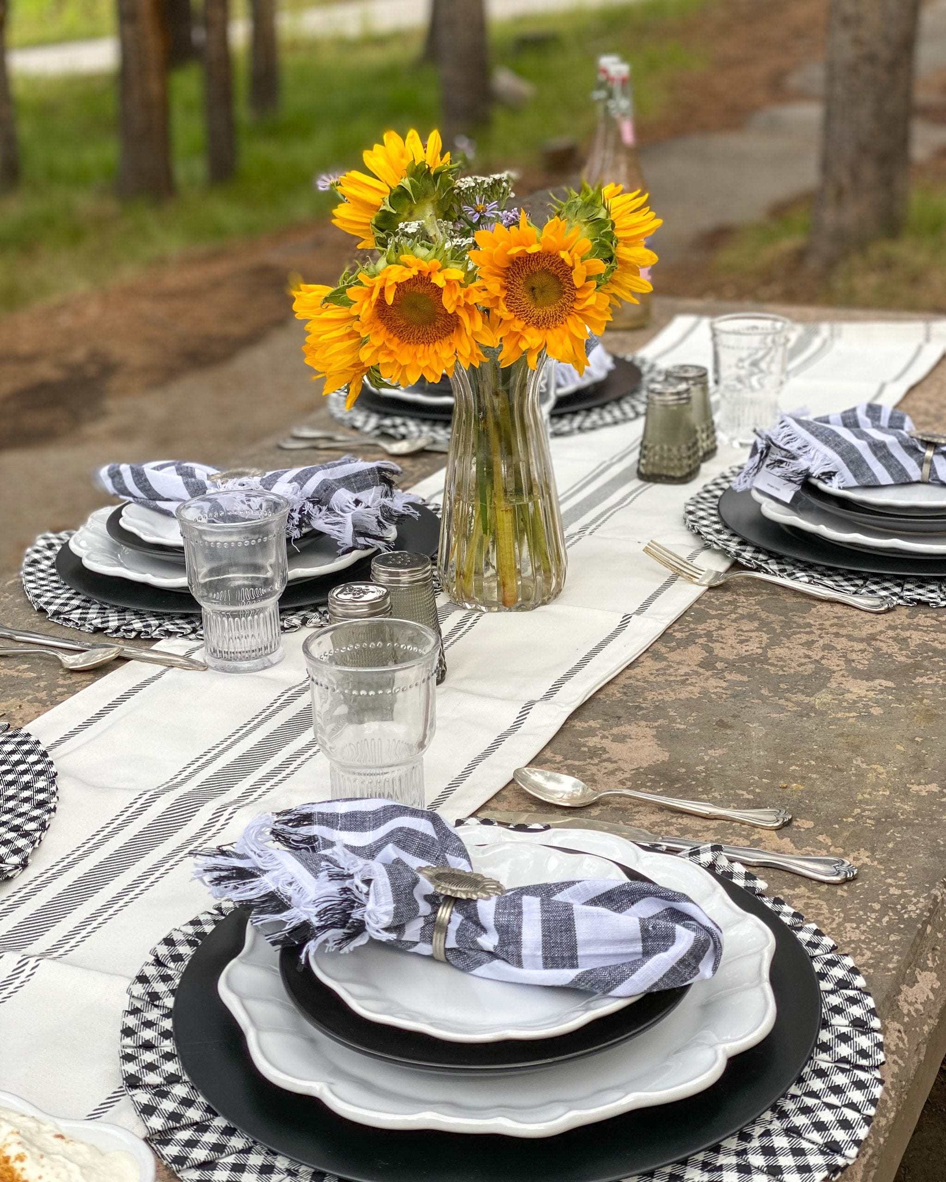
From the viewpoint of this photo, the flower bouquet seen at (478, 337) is 149 cm away.
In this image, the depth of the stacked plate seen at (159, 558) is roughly 172 cm.
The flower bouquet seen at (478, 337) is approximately 34 cm in width.
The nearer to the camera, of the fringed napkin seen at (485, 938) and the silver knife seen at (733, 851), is the fringed napkin.
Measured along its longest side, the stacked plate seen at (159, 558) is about 31 cm.
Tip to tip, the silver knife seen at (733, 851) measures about 23 cm.
